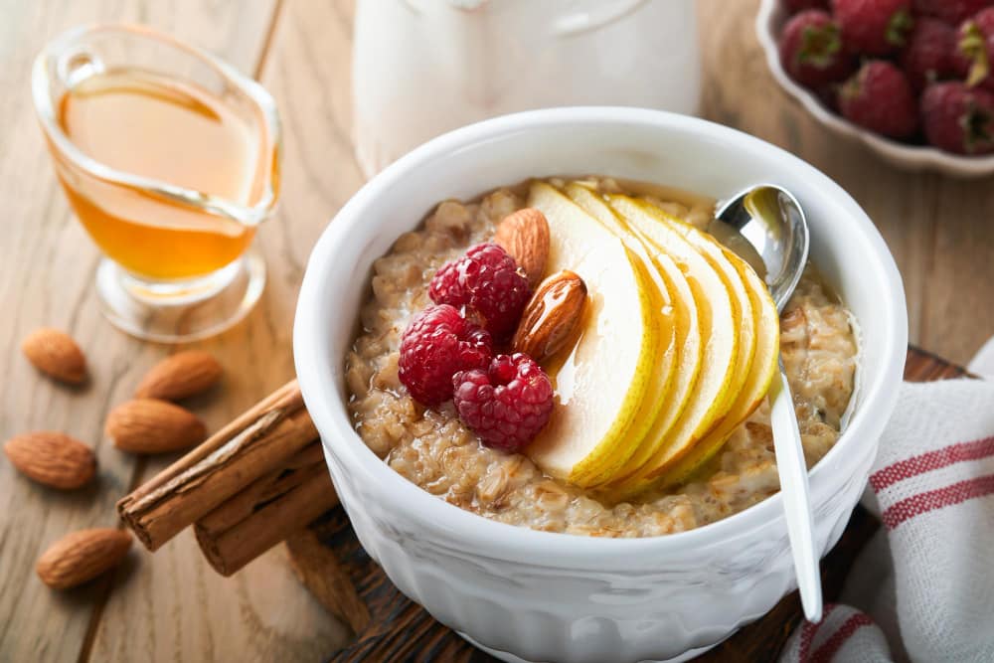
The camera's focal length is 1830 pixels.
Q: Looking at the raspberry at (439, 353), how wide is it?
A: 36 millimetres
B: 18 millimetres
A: B
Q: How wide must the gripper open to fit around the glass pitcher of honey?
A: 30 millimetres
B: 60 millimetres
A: B
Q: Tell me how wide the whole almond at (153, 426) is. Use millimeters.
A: 14 millimetres
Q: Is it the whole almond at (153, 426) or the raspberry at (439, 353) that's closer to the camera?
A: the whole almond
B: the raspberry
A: B
